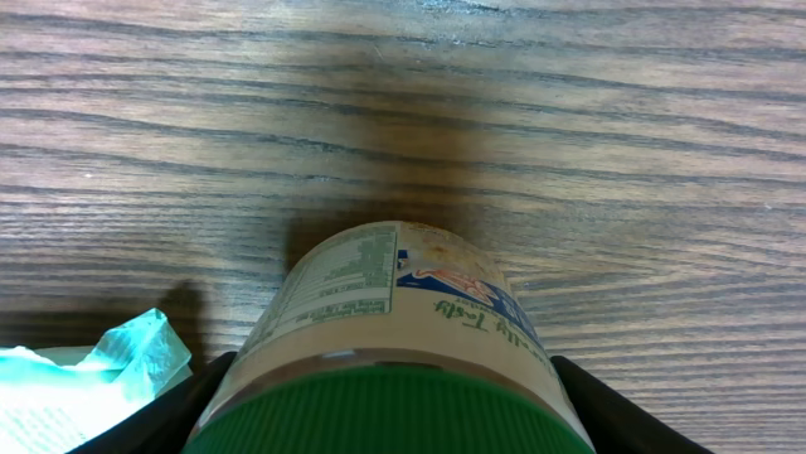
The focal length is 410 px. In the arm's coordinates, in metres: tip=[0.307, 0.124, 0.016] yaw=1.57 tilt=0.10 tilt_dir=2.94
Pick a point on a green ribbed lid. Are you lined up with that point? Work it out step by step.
Green ribbed lid: at (375, 409)
Spot straight below the gripper: (397, 319)
Gap right in the image: about -0.004 m
Gap up in the image: about 0.021 m, ignoring height (the point only appears below the landing spot because of the viewpoint)
Image right, in the arm's axes = (cos(yaw), sin(yaw)) = (cos(1.57), sin(1.57)) = (0.001, 1.000)
Image up, in the arm's axes = (-sin(yaw), cos(yaw)) = (-1.000, 0.001)
Move = gap right * image right + gap up * image up = -0.004 * (0.001, 1.000) + 0.021 * (-1.000, 0.001) = (-0.021, -0.004) m
Target = tip + move = (0.307, 0.124) + (-0.021, -0.004) = (0.286, 0.120) m
Length of the move = sqrt((-0.021)^2 + (-0.004)^2) = 0.021 m
Lined up (within 0.02 m)? 0.021 >= 0.02, so no
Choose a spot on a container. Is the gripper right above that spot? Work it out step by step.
Container: at (393, 363)
Spot straight below the gripper: (397, 319)
Gap right in the image: about -0.001 m
Gap up in the image: about 0.023 m, ignoring height (the point only appears below the landing spot because of the viewpoint)
Image right, in the arm's axes = (cos(yaw), sin(yaw)) = (cos(1.57), sin(1.57)) = (0.001, 1.000)
Image up, in the arm's axes = (-sin(yaw), cos(yaw)) = (-1.000, 0.001)
Move = gap right * image right + gap up * image up = -0.001 * (0.001, 1.000) + 0.023 * (-1.000, 0.001) = (-0.023, -0.001) m
Target = tip + move = (0.307, 0.124) + (-0.023, -0.001) = (0.284, 0.123) m
Length of the move = sqrt((-0.023)^2 + (-0.001)^2) = 0.023 m
Lined up (within 0.02 m)? 0.023 >= 0.02, so no
